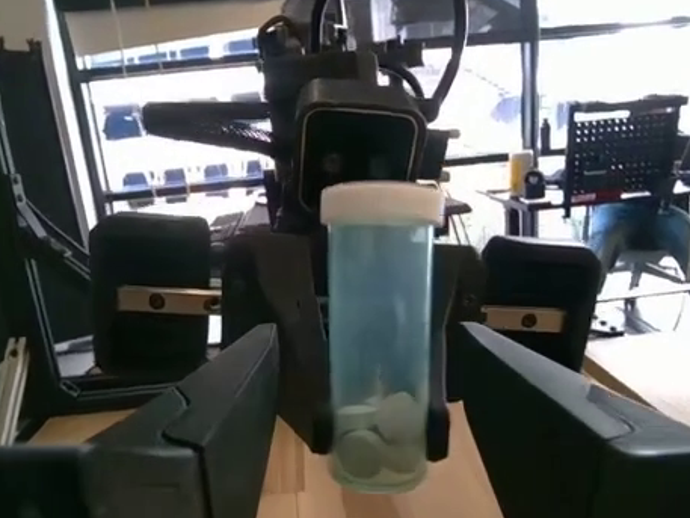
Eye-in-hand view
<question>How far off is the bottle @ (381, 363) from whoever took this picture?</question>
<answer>about 10.2 cm</answer>
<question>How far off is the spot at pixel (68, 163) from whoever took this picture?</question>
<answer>about 316.2 cm</answer>
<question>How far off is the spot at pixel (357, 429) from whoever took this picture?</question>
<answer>about 10.4 cm</answer>
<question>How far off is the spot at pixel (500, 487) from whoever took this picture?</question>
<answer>about 8.7 cm</answer>
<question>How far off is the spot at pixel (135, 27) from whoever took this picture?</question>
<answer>about 318.6 cm</answer>
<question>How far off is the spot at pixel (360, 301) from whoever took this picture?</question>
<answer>about 10.1 cm</answer>
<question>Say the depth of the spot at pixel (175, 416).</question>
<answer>about 6.4 cm</answer>
